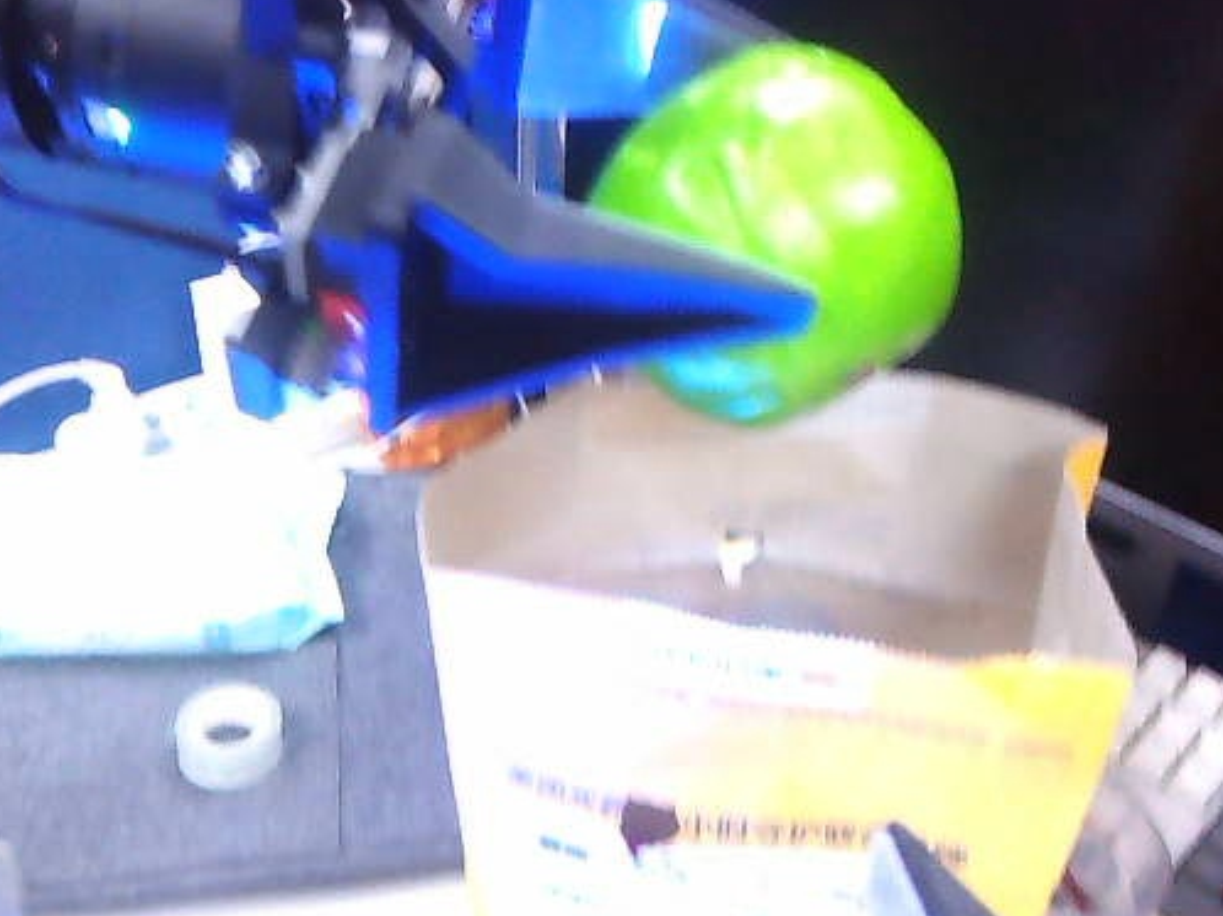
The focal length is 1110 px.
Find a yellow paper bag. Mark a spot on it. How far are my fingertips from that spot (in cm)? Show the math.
Where the fingertips would meet: at (442, 843), depth ≈ 9.6 cm
Yellow paper bag: at (779, 637), depth ≈ 23.6 cm
Forward = object depth − fingertip depth = 23.6 − 9.6 = 14.0 cm
Right of the fingertips ≈ 5.8 cm
Down from the fingertips ≈ 1.1 cm
Straight-line distance = √(forward² + right² + down²) = √(14.0² + 5.8² + 1.1²) = 15.2 cm
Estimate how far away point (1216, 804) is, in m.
0.484
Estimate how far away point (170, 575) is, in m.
0.563
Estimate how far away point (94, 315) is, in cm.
74.2
